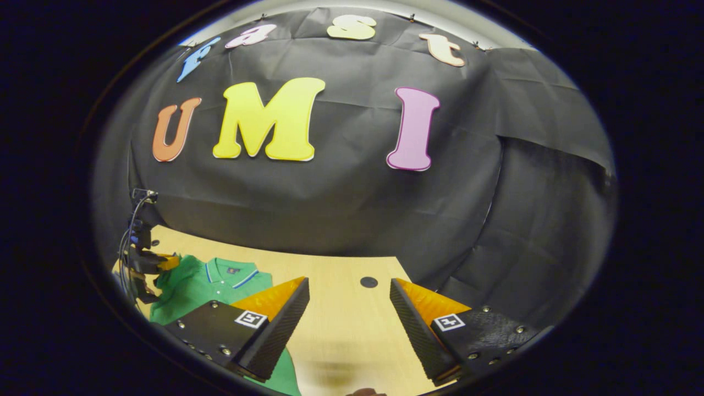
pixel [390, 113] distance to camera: 47cm
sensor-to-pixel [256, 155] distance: 46cm
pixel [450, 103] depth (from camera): 46cm
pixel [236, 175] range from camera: 46cm
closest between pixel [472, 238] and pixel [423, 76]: pixel [423, 76]
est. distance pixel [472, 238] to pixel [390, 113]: 65cm
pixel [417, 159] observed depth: 51cm
